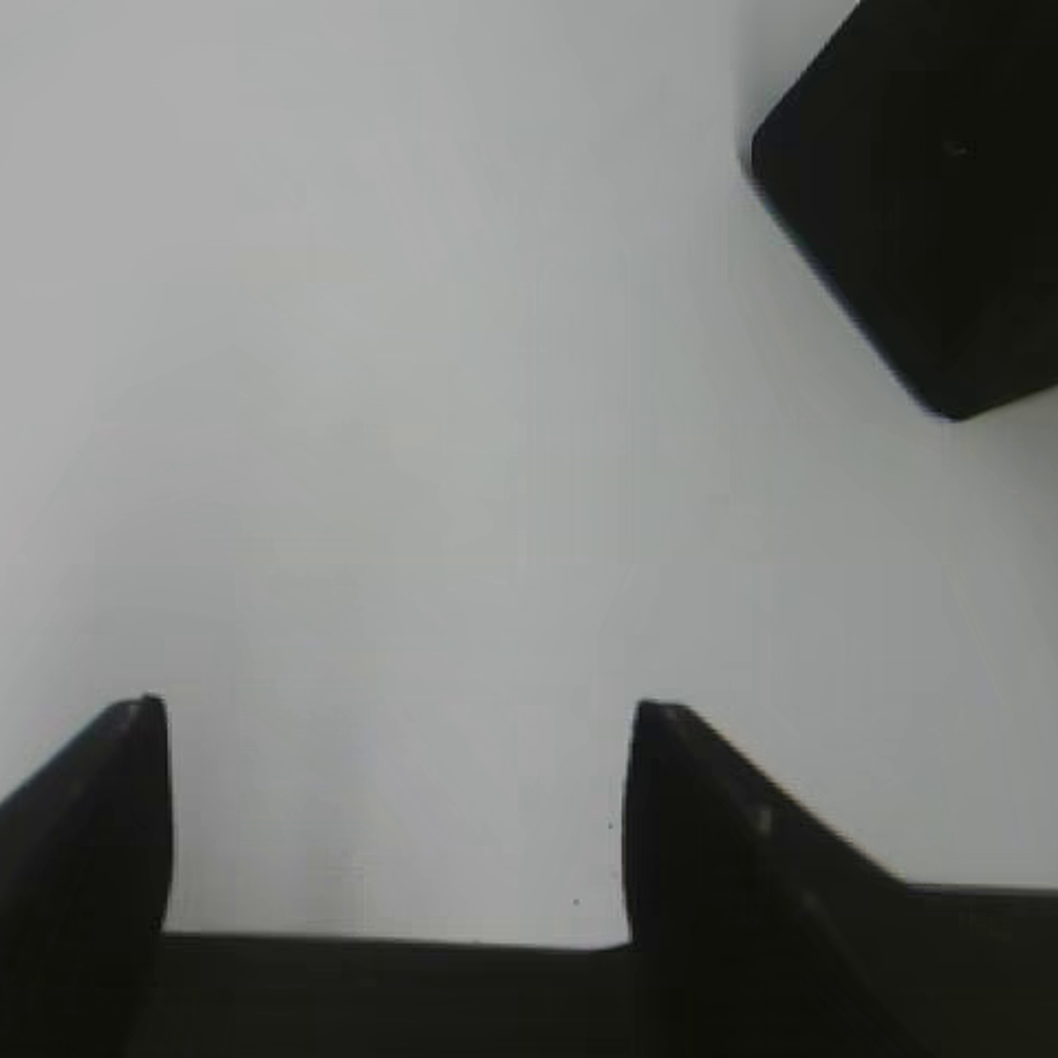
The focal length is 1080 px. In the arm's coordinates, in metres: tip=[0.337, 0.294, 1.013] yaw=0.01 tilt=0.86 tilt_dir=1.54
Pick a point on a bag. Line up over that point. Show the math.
Bag: pixel (940, 199)
Spot straight below the gripper: (349, 961)
Gap right in the picture ≈ 0.201 m
Gap up in the picture ≈ 0.244 m
Picture right, in the arm's axes = (cos(yaw), sin(yaw)) = (cos(0.01), sin(0.01)) = (1.000, 0.010)
Picture up, in the arm's axes = (-sin(yaw), cos(yaw)) = (-0.010, 1.000)
Move = gap right · picture right + gap up · picture up = 0.201 · (1.000, 0.010) + 0.244 · (-0.010, 1.000) = (0.199, 0.246) m
New position = tip + move = (0.337, 0.294) + (0.199, 0.246) = (0.536, 0.540) m
Length of the move = √(0.199² + 0.246²) = 0.316 m
Already lined up (within 0.02 m)? 0.316 ≥ 0.02, so no
